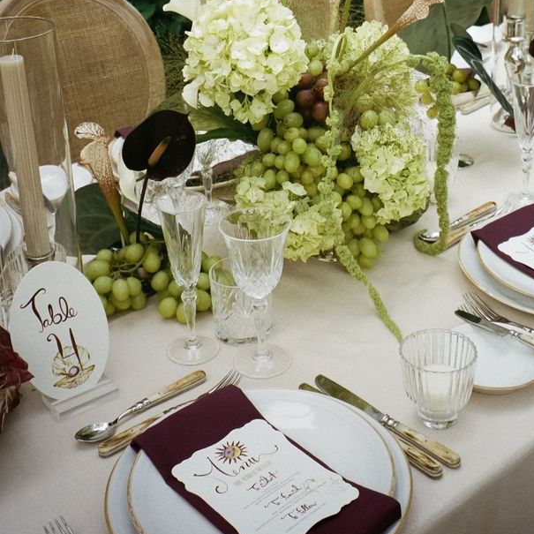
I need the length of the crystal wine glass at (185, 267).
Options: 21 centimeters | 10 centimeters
21 centimeters
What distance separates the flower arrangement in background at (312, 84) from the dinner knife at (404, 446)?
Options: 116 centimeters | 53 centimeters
53 centimeters
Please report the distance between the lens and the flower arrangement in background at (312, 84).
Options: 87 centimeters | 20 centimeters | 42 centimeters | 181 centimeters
181 centimeters
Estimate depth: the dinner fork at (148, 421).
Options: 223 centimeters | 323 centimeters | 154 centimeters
154 centimeters
